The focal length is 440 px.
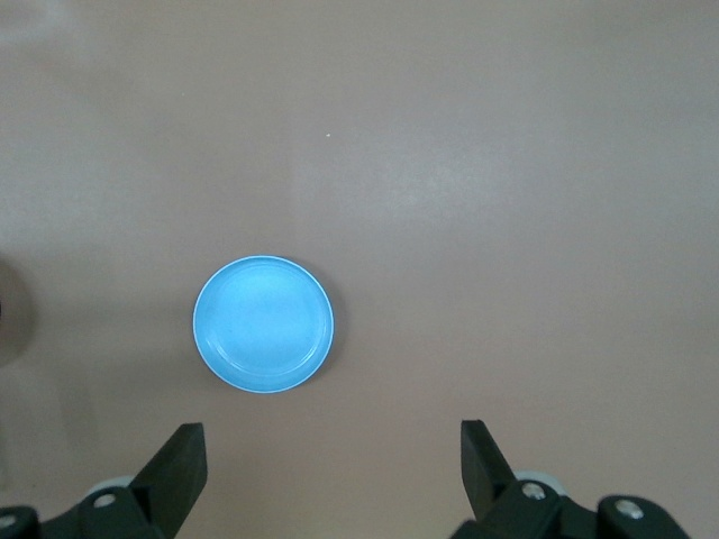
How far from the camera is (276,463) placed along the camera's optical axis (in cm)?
65.0

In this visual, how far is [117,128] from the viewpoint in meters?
0.601

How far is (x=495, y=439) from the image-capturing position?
2.151ft

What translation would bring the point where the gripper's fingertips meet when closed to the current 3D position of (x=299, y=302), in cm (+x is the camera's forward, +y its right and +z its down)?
(45.5, -7.8, -1.5)

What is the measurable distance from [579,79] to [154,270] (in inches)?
26.10

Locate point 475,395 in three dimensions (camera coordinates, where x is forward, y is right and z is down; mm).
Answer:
(649, 170, 186)

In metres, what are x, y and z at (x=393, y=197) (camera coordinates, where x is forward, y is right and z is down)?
(0.619, 0.045, -0.106)

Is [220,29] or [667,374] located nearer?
[220,29]

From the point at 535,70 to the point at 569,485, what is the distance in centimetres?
62.3

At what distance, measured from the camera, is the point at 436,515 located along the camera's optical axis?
665mm

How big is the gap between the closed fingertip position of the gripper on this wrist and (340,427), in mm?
514

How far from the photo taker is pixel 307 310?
0.620 meters

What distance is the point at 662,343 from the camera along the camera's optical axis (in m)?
0.648

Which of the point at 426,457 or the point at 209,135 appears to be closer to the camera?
the point at 209,135

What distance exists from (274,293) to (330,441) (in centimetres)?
23.9

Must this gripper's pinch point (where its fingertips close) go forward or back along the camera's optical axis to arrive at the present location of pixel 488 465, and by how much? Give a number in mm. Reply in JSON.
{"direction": "back", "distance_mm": 45}

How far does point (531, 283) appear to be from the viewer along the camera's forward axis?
635mm

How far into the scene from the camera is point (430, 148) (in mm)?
614

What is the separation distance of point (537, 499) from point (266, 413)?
23.36 inches

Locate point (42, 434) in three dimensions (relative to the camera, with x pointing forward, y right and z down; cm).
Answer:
(63.8, -47.5, 24.1)

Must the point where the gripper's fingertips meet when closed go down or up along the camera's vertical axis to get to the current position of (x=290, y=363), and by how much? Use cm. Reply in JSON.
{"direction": "down", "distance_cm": 7.2}

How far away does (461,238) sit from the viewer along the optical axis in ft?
2.057

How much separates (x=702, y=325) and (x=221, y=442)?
2.435ft

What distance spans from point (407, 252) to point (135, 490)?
1.757 feet
